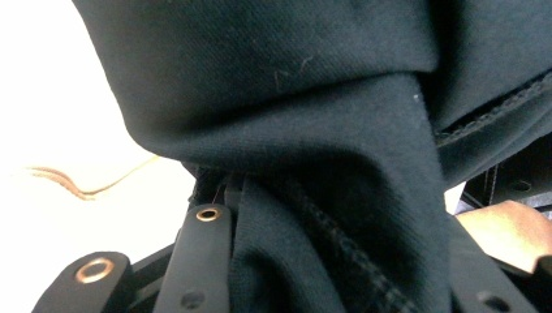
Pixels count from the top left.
Query: Give the depth of pixel <361, 284> relative to the camera.
Result: ~6.0 centimetres.
Query: From the camera, how far is pixel <137, 269>?
Result: ~6.9 centimetres.
Query: Tell me which of pixel <145, 247> and pixel <283, 140> sits nearer to the lens.
Result: Pixel <283, 140>.
Query: Pixel <149, 223> is how far from the camera?
Result: ~17.6 centimetres.
Query: Can you estimate how far pixel <283, 140> is from pixel <401, 99>?
Result: ~2.7 centimetres.
